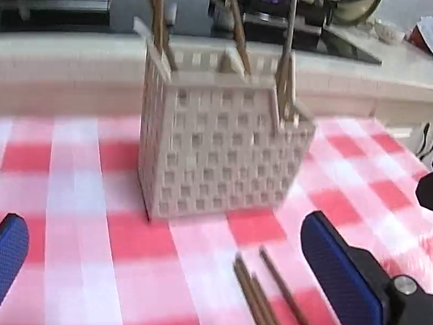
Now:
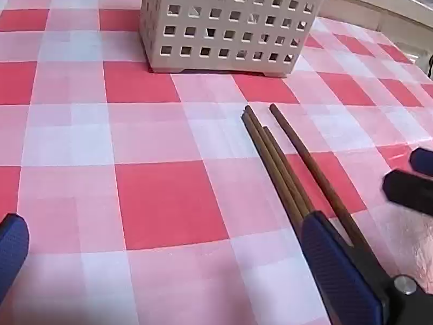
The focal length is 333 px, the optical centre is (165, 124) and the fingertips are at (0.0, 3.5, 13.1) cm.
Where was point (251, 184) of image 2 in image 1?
out of view
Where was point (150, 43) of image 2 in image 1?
[149, 197]
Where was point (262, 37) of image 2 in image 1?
[252, 186]
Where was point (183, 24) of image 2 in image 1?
[178, 185]
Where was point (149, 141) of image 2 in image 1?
[152, 301]
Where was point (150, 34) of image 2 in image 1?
[149, 187]
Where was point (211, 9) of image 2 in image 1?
[203, 171]
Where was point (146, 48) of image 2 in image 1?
[145, 197]
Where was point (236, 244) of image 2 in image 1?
out of view
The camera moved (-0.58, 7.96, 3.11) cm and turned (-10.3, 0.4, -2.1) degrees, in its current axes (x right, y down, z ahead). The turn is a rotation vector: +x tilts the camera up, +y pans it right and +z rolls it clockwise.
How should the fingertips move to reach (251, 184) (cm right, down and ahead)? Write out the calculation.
Match in image 1: out of view, so can't triangulate
Depth ≈ 20.2 cm
Right of the camera ≈ 5.5 cm
Down from the camera ≈ 3.8 cm
Offset = (right, down, depth) − fingertips = (5.5, 3.8, 20.2) − (0.0, 3.5, 13.1) = (5.5, 0.3, 7.1) cm
Would closing now pinch that exact spot? no
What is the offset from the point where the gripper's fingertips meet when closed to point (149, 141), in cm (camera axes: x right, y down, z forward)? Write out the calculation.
Match in image 1: (152, 301)
Lens distortion: too large to triangulate
Depth ≈ 21.7 cm
Right of the camera = (x − centre x) × depth ÷ focal length = (149 − 165) × 21.7 ÷ 333 = -1.0 cm
Down from the camera = (y − centre y) × depth ÷ focal length = (141 − 124) × 21.7 ÷ 333 = 1.1 cm
Offset = (right, down, depth) − fingertips = (-1.0, 1.1, 21.7) − (0.0, 3.5, 13.1) = (-1.0, -2.4, 8.6) cm
Would closing now pinch that exact spot? no
